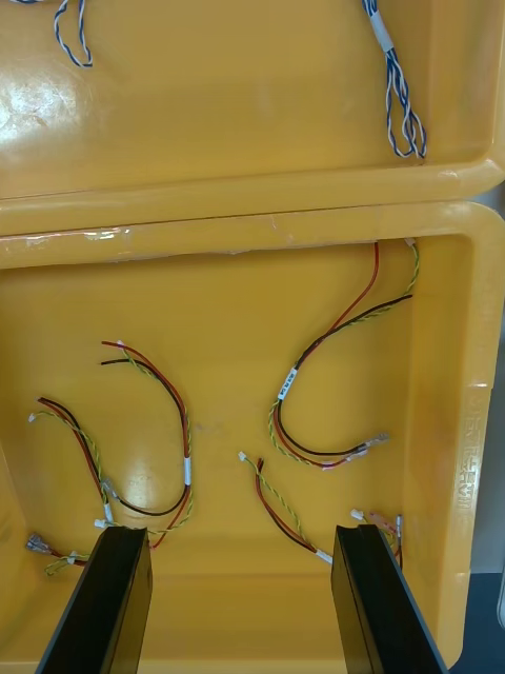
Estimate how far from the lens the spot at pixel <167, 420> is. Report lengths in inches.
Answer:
About 11.7 in
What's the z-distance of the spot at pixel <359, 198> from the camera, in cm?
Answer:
About 18.4 cm
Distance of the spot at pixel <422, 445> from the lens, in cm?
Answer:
About 27.1 cm
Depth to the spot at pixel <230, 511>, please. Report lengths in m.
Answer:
About 0.319 m
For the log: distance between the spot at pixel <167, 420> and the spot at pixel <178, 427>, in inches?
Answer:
About 0.3 in
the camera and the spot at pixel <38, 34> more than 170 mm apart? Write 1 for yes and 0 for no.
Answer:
1
